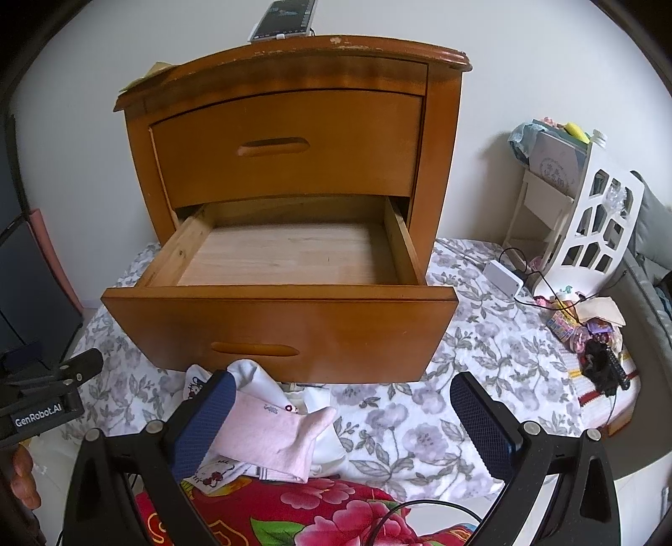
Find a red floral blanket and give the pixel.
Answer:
(293, 512)

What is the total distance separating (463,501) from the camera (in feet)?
0.871

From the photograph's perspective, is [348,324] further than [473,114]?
No

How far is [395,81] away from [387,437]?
49.7 centimetres

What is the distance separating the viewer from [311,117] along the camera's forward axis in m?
0.262

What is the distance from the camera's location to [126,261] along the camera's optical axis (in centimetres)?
83.7

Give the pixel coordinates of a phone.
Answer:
(283, 18)

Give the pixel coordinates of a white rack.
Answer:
[588,227]

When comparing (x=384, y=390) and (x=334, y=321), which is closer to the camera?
(x=334, y=321)

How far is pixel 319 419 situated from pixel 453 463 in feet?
0.823

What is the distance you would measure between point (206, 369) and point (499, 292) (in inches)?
26.38

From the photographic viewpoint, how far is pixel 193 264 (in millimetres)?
388

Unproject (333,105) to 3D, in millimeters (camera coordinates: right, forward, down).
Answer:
(-9, 250, -232)

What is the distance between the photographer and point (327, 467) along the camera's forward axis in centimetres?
28.2

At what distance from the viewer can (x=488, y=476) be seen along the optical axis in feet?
0.942

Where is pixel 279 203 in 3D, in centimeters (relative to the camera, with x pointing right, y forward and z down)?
(-11.5, 45.5, -17.4)

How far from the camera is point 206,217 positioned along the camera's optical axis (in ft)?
1.429

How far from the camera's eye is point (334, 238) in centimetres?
43.8

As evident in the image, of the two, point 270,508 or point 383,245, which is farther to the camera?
point 383,245

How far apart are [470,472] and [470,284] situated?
0.456m
